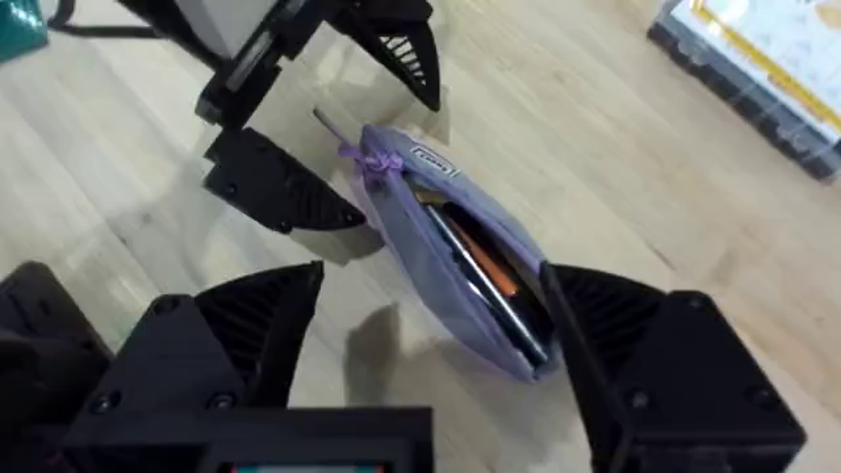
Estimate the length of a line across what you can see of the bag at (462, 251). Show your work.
Real size ~ 22.0 cm
Edges: (365, 126), (554, 369)
Size in pixels = sqrt((554 - 365)**2 + (369 - 126)**2) = 308 px
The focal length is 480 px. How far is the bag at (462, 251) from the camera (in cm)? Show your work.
Depth = focal length * real size / size in pixels = 480 * 22.0 / 308 = 34.3 cm
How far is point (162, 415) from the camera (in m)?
0.104
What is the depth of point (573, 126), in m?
0.417
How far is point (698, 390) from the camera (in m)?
0.109
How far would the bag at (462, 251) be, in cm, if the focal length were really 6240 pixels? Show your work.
Depth = focal length * real size / size in pixels = 6240 * 22.0 / 308 = 445.7 cm
